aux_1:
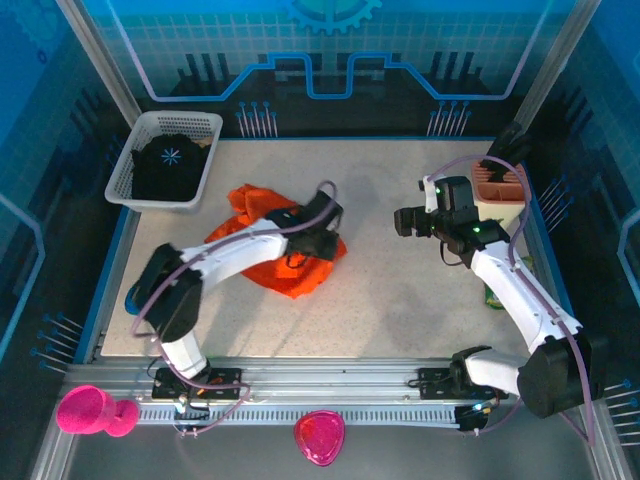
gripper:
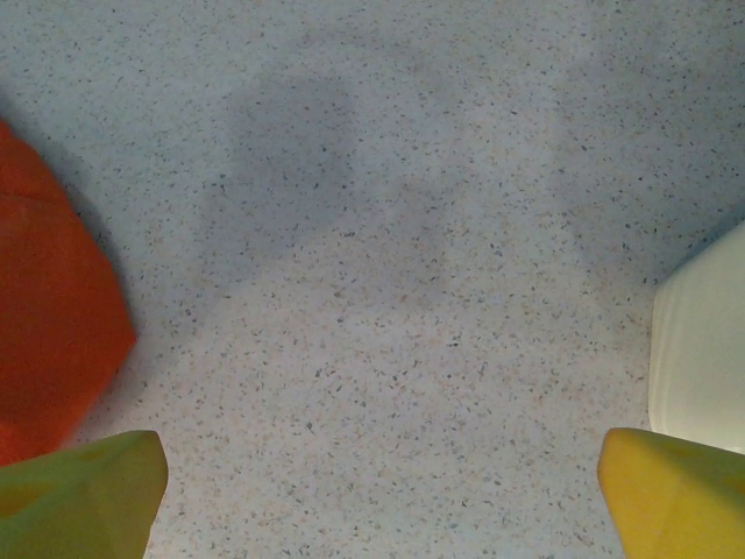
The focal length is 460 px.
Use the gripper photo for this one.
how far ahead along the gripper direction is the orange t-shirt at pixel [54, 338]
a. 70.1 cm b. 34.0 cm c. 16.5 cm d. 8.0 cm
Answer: c. 16.5 cm
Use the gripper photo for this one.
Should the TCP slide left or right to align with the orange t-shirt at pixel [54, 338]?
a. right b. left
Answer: b. left
